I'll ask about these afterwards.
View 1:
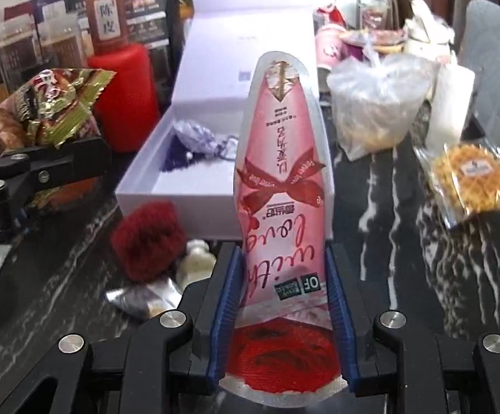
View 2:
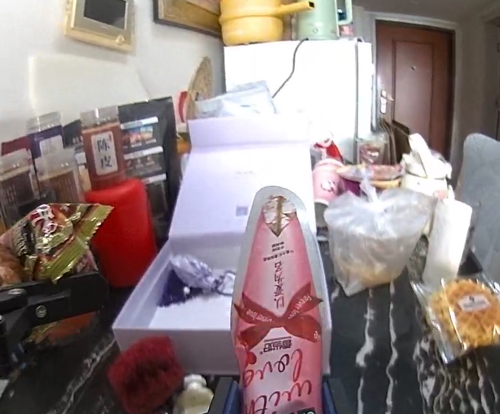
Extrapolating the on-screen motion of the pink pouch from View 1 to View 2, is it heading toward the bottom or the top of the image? the bottom
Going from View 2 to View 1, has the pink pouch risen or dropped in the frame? risen
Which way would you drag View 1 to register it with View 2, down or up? down
